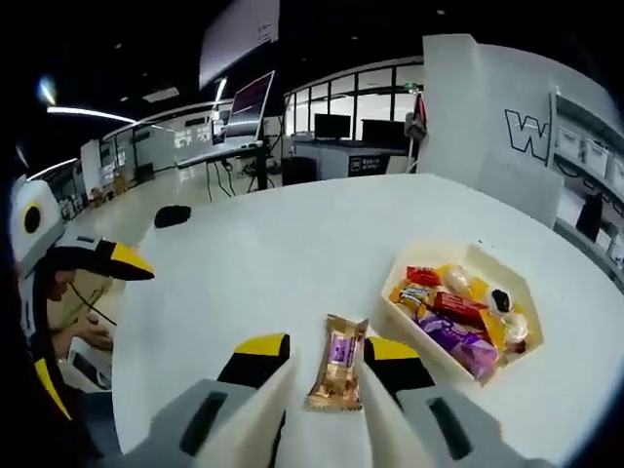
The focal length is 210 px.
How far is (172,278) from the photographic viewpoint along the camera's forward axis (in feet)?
0.734

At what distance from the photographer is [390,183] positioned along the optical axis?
2.133ft

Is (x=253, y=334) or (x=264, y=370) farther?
(x=253, y=334)

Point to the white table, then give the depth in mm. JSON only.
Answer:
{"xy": [283, 234], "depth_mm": 332}

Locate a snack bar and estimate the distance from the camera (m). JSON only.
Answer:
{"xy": [336, 375], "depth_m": 0.127}

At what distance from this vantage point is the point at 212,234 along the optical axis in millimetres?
328

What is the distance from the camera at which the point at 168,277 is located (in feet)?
0.736

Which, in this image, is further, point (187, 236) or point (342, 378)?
point (187, 236)

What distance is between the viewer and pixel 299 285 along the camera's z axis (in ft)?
0.760

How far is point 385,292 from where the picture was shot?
17.8 centimetres

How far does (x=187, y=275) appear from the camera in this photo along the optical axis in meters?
0.233

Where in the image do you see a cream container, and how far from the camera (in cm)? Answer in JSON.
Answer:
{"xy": [404, 324], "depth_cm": 15.8}

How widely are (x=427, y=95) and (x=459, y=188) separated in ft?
6.443

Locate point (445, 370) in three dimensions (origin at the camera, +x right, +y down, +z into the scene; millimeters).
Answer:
(107, 112, 131)

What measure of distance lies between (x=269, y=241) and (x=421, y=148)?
2493mm

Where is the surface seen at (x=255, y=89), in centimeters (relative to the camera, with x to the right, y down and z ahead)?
(-22.8, -52.1, 52.1)

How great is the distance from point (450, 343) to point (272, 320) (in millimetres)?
164

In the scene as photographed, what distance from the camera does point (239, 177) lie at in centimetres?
383.7

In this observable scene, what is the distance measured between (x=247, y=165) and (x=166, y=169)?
2.680 meters

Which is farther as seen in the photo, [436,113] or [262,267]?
[436,113]
